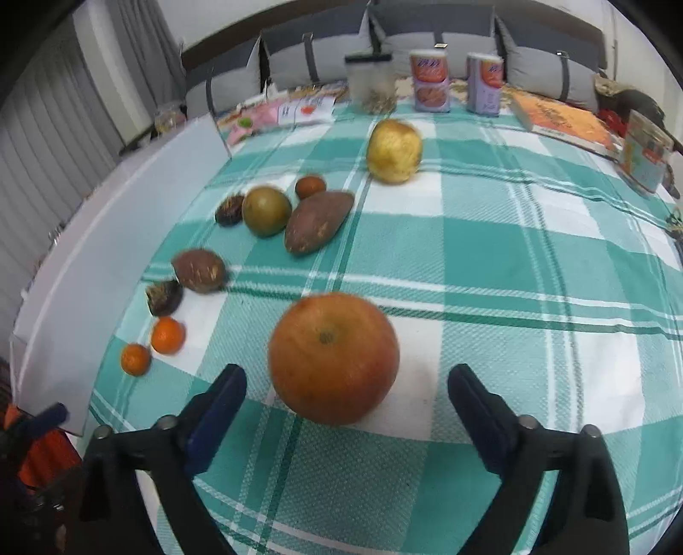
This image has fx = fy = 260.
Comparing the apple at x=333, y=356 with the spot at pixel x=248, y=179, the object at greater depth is the spot at pixel x=248, y=179.
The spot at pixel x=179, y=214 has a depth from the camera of 308 millimeters.
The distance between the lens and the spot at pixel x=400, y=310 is 171 millimeters.
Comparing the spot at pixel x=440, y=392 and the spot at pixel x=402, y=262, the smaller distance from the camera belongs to the spot at pixel x=440, y=392.
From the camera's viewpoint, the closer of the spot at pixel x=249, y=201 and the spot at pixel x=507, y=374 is the spot at pixel x=507, y=374.
